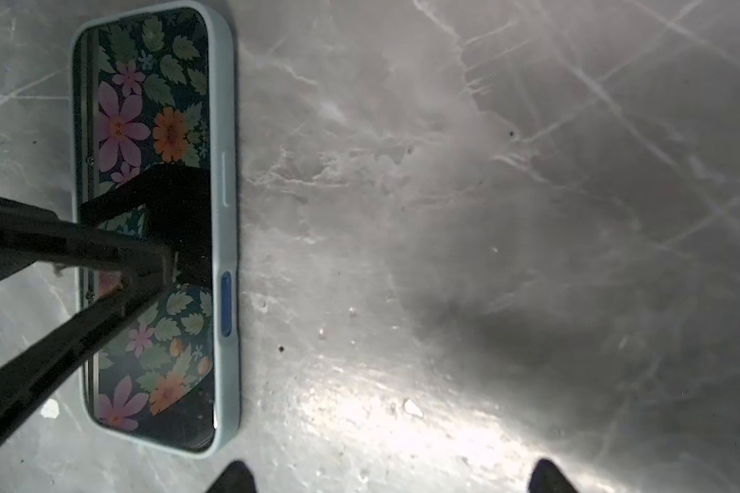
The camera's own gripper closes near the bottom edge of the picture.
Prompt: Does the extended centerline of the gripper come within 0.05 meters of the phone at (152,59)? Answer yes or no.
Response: no

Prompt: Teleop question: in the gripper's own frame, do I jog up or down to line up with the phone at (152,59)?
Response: It's up in the gripper's frame.

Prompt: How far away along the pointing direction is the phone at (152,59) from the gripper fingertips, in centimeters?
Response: About 11.6 centimeters, forward only.

